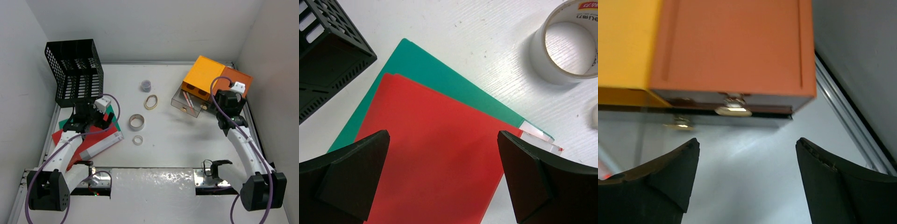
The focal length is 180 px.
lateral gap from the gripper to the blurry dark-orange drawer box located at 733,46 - Left 1.4 cm.
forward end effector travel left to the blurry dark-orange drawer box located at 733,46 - 9.9 cm.
